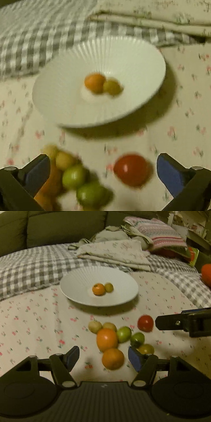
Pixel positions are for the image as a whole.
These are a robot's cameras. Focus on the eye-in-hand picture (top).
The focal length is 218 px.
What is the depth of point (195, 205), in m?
0.065
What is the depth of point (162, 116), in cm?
28.9
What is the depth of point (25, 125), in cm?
34.1
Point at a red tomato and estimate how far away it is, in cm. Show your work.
Position in the image: (133, 169)
Edges: (123, 183), (142, 156)
Size in pixels = √((142 - 123)² + (183 - 156)²) = 33 px
True size ≈ 3.6 cm
Depth = focal length · true size / size in pixels = 218 · 3.6 / 33 = 23.8 cm
